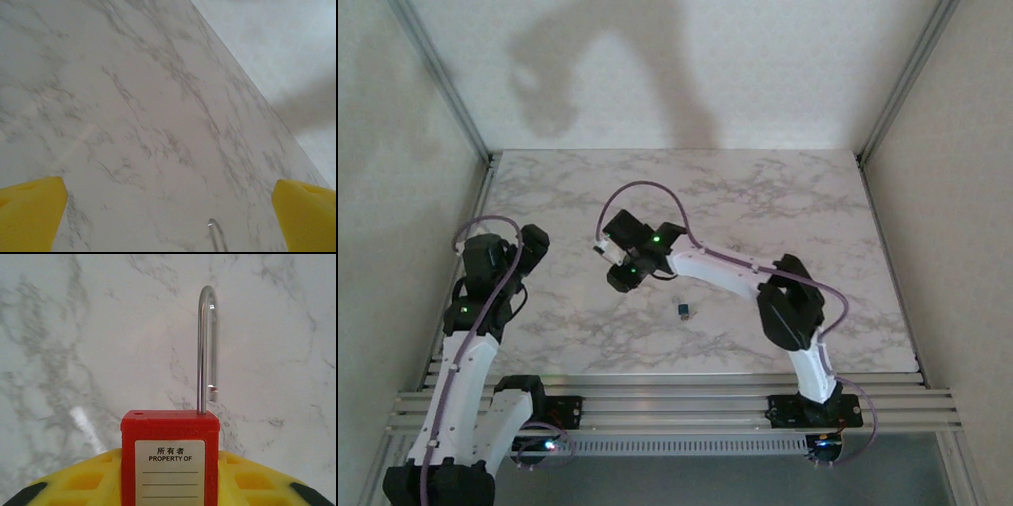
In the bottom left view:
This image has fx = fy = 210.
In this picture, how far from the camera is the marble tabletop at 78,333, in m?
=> 0.204
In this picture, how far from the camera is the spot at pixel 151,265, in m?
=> 0.203
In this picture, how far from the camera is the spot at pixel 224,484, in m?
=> 0.064
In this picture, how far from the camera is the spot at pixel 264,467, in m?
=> 0.073
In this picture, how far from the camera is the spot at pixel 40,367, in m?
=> 0.206
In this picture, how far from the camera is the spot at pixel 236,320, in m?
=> 0.193
